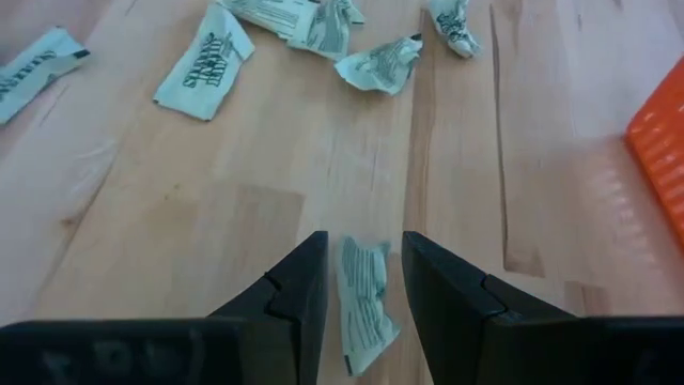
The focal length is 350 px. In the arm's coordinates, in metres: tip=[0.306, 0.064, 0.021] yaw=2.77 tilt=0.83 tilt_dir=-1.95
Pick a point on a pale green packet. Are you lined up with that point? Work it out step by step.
Pale green packet: pixel (369, 329)
Where the gripper would land if lowered straight down: (366, 272)
Offset right in the picture ≈ 0.000 m
Offset up in the picture ≈ -0.020 m
Picture right, in the arm's axes = (cos(yaw), sin(yaw)) = (cos(2.77), sin(2.77)) = (-0.932, 0.363)
Picture up, in the arm's axes = (-sin(yaw), cos(yaw)) = (-0.363, -0.932)
Move = offset right × picture right + offset up × picture up = 0.000 × (-0.932, 0.363) + (-0.020) × (-0.363, -0.932) = (0.007, 0.019) m
Goal = tip + move = (0.306, 0.064) + (0.007, 0.019) = (0.313, 0.083) m
Length of the move = √(0.007² + 0.019²) = 0.02025 m
Lined up (within 0.02 m)? 0.02025 ≥ 0.02, so no
